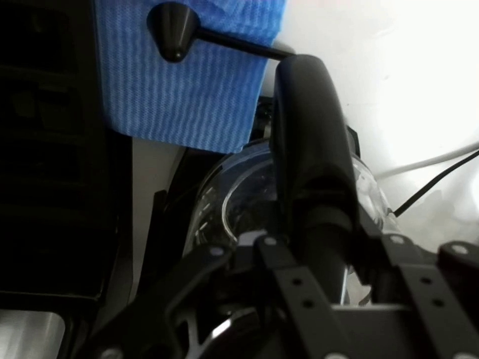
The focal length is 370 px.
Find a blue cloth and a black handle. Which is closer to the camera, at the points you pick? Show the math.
Blue cloth: pixel (179, 105), depth: about 27.9 cm
Black handle: pixel (312, 119), depth: about 16.5 cm
Depths: 16.5 < 27.9
Answer: black handle
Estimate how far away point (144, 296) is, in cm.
9.8
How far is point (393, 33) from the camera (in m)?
0.273
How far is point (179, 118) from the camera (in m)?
0.282
